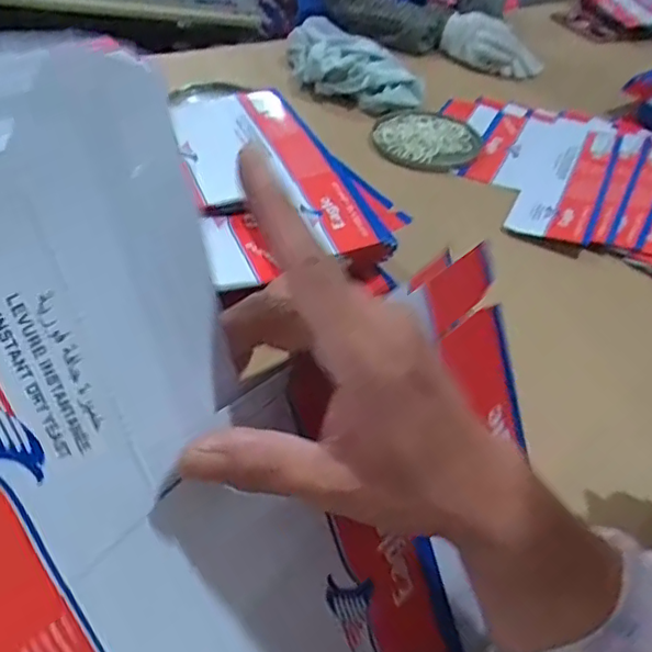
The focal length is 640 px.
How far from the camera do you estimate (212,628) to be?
23.0 cm

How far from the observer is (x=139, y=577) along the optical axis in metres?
0.201

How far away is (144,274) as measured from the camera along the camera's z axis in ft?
0.611

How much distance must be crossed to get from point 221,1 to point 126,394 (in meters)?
2.320

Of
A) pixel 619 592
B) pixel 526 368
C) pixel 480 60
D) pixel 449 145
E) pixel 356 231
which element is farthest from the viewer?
pixel 480 60

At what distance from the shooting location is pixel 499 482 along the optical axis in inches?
9.34

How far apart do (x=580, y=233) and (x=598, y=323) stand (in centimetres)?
12.7

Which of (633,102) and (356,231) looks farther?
(633,102)

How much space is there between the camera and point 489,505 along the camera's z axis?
233 mm

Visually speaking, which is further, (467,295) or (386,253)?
(386,253)

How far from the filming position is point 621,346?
74.4 cm

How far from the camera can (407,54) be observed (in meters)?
1.261

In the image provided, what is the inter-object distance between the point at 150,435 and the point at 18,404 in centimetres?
4.6

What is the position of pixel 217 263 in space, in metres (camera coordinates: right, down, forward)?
(-0.108, -0.062, 0.638)

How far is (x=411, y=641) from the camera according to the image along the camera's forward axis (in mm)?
327

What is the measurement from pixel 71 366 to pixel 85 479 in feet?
0.111

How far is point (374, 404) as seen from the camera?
0.670ft

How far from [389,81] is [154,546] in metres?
0.971

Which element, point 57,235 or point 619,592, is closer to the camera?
point 57,235

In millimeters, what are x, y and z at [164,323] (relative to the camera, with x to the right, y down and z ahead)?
(-50, -1, 195)

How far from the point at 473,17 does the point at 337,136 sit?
45.0cm

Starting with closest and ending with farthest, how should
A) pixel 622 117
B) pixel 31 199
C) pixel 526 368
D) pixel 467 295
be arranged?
1. pixel 31 199
2. pixel 467 295
3. pixel 526 368
4. pixel 622 117

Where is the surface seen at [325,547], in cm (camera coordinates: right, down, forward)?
(0.0, 9.5, 27.4)
